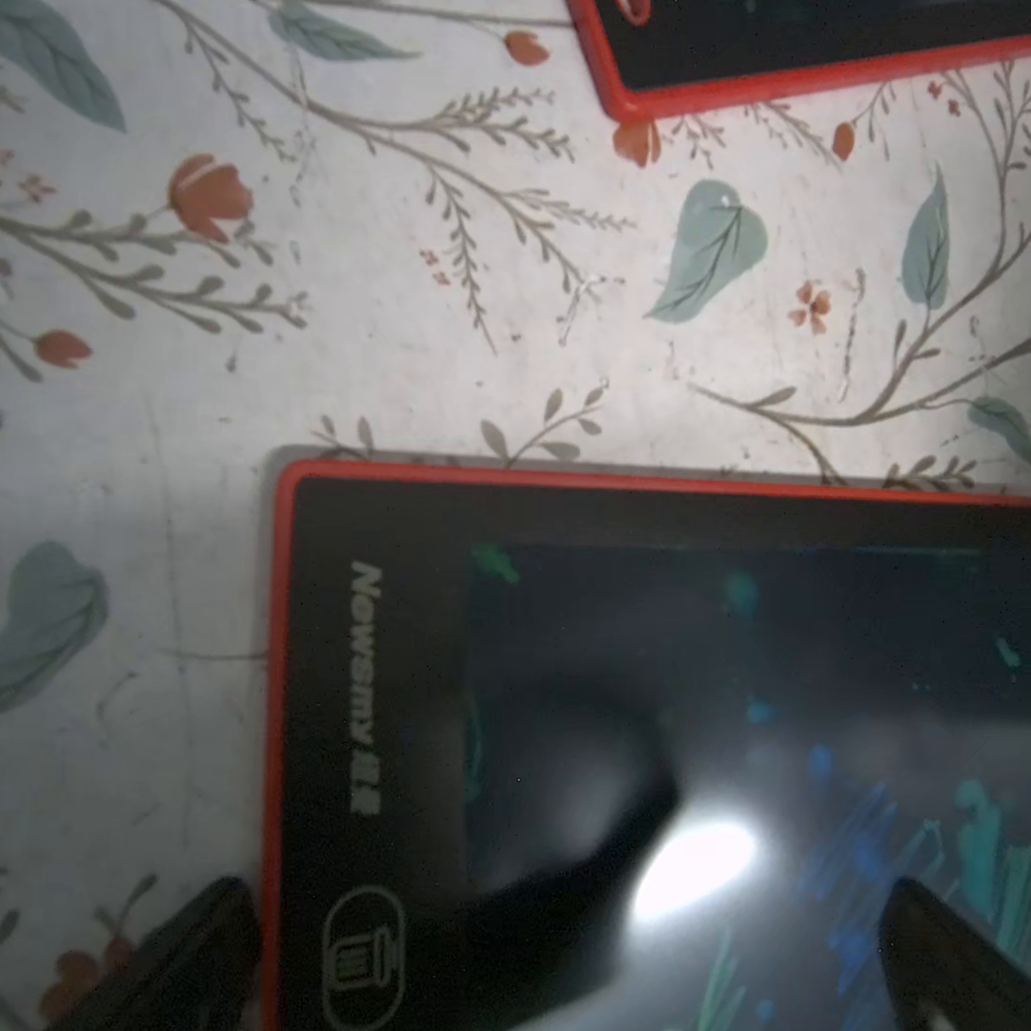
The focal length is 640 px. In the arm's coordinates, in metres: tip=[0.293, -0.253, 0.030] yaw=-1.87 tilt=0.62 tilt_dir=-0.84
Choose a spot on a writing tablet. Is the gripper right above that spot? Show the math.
Writing tablet: at (738, 669)
Going straight down, the gripper lands at: (536, 872)
Error right in the picture ≈ 0.040 m
Error up in the picture ≈ 0.029 m
Picture right, in the arm's axes = (cos(yaw), sin(yaw)) = (cos(-1.87), sin(-1.87)) = (-0.295, -0.956)
Picture up, in the arm's axes = (-sin(yaw), cos(yaw)) = (0.956, -0.295)
Move = error right × picture right + error up × picture up = 0.040 × (-0.295, -0.956) + 0.029 × (0.956, -0.295) = (0.016, -0.047) m
New position = tip + move = (0.293, -0.253) + (0.016, -0.047) = (0.309, -0.300) m
Distance to move = √(0.016² + (-0.047)²) = 0.050 m
Lined up (within 0.02 m)? 0.050 ≥ 0.02, so no
